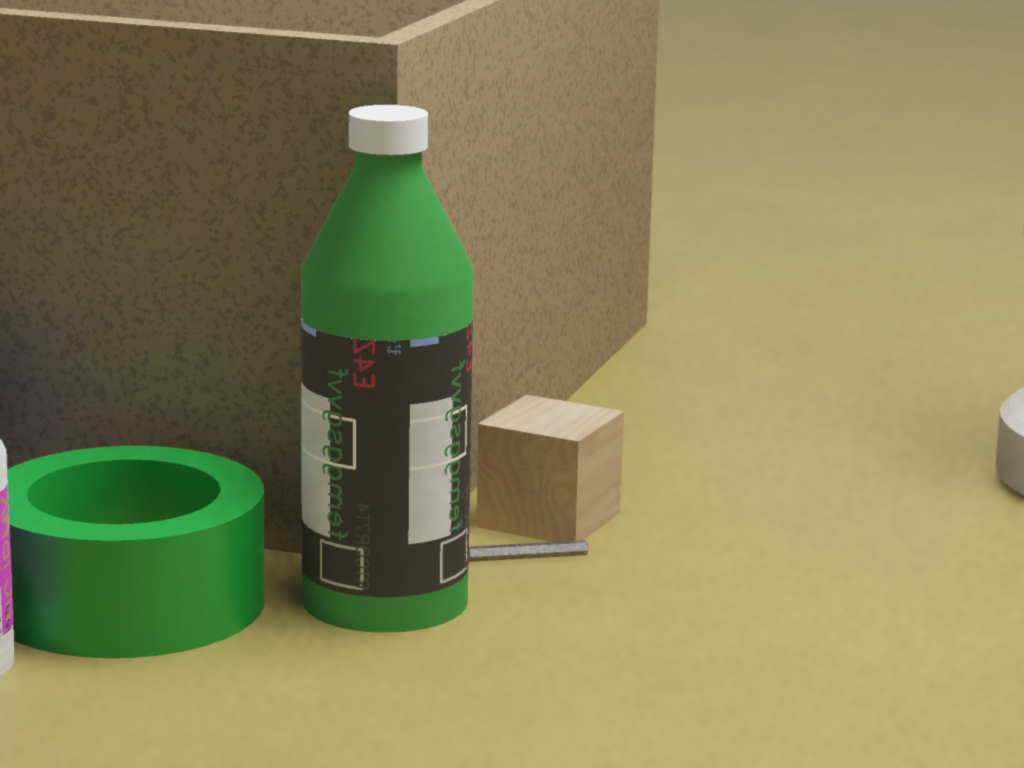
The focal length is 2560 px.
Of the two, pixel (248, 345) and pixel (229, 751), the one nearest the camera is pixel (229, 751).
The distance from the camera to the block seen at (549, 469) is 109.6 centimetres.
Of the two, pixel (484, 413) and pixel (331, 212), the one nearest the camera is pixel (331, 212).
